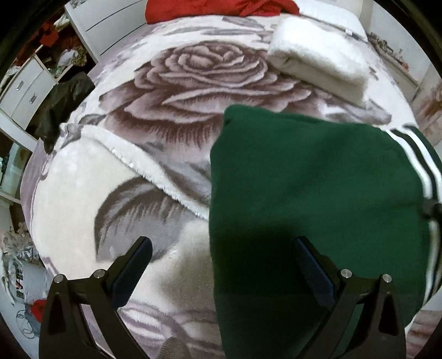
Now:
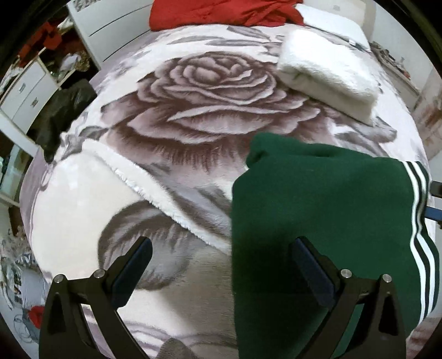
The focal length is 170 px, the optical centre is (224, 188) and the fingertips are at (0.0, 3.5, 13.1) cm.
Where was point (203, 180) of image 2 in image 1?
[194, 155]
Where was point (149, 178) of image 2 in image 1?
[144, 155]
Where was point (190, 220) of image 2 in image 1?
[180, 192]
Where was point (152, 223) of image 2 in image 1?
[146, 198]
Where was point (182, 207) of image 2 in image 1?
[173, 180]
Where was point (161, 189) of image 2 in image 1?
[154, 164]
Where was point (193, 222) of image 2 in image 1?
[183, 194]
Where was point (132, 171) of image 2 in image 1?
[128, 149]
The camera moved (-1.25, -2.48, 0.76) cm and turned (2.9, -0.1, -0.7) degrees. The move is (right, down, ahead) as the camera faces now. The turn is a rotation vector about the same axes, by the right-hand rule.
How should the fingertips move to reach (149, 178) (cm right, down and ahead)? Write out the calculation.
In image 1: (144, 155)
Lens distortion: too large to triangulate
Estimated depth ~ 21.8 cm
Right of the camera ~ -10.3 cm
Down from the camera ~ -1.4 cm
From the fingertips = (right, down, depth) - fingertips = (-10.3, -1.4, 21.8) - (0.0, 3.5, 13.1) = (-10.3, -4.9, 8.7) cm
Between the fingers? no
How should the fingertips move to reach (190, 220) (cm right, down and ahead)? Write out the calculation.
In image 1: (180, 192)
Lens distortion: small
Corrected for the turn = (180, 192) rotated by (-2.9, 0.1, 0.7) degrees = (180, 200)
Shift in y = 200 - 220 = -20 px
Pixels from centre = 200 - 188 = 12 px
Depth = (focal length * move down - pixels from centre * move ahead) / shift = (170 * (-2.48) - 12 * 0.76) / (-20) = (-421.6 - 9.12) / (-20) = -430.72 / (-20) = 21.5 cm
Right of the camera ~ -4.5 cm
Down from the camera ~ 4.1 cm
From the fingertips = (right, down, depth) - fingertips = (-4.5, 4.1, 21.5) - (0.0, 3.5, 13.1) = (-4.5, 0.6, 8.4) cm
Between the fingers? no
